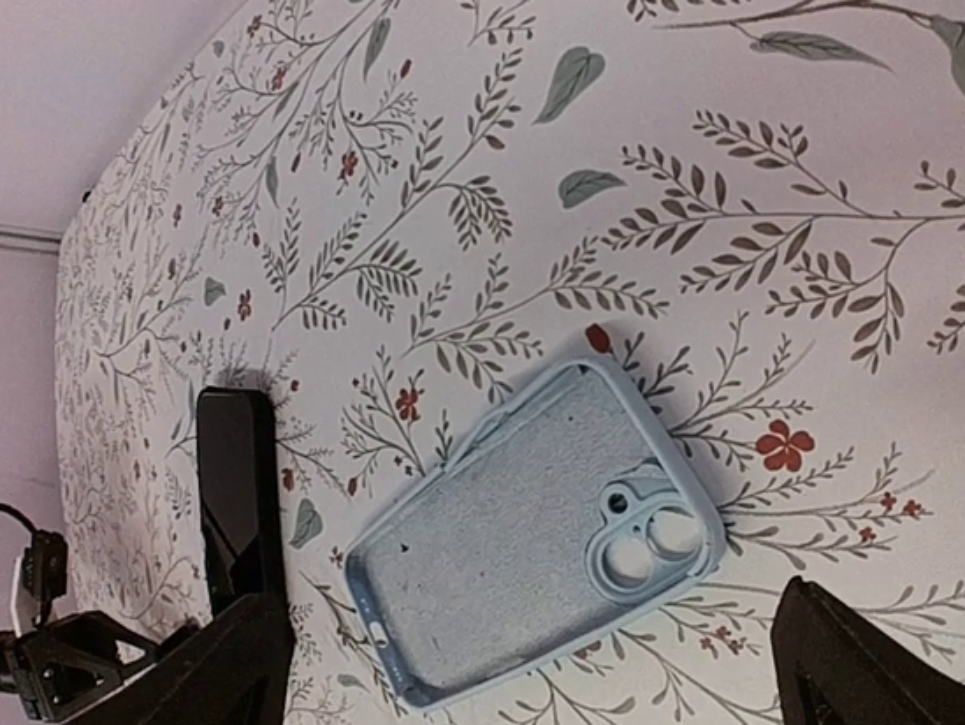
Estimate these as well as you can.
(1) what sideways move puts the gripper in line with the blue case at pixel x=505, y=563? No need to be exact.
Solution: About 7mm left, I think.
